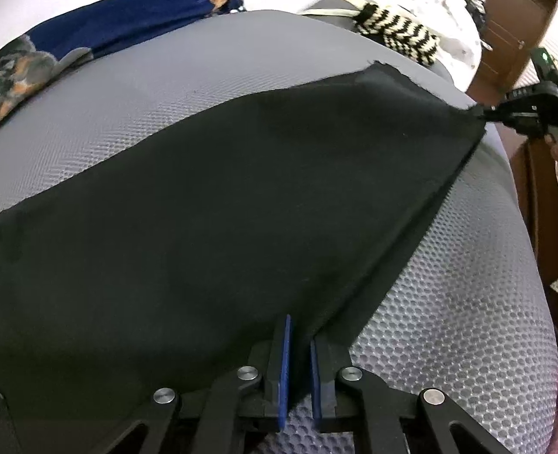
What's the range from the camera to the grey honeycomb mattress at (448, 327)?
(a) 12.7 cm
(b) 8.7 cm
(c) 18.6 cm
(d) 6.0 cm
(a) 12.7 cm
Determine whether the surface at (286, 164) is located at a distance greater than 40 cm from the camera.
(a) Yes
(b) No
(b) No
Report the depth value at the surface at (235, 450).
(a) 4.6 cm
(b) 7.6 cm
(a) 4.6 cm
The surface at (193, 254) is it farther from camera than the surface at (413, 404)?
(a) Yes
(b) No
(a) Yes
Camera distance of the surface at (428, 334)?
(a) 20.8 cm
(b) 12.6 cm
(c) 7.7 cm
(d) 4.6 cm
(b) 12.6 cm
Estimate how far from the lens the surface at (362, 147) is.
(a) 21.3 cm
(b) 32.1 cm
(a) 21.3 cm
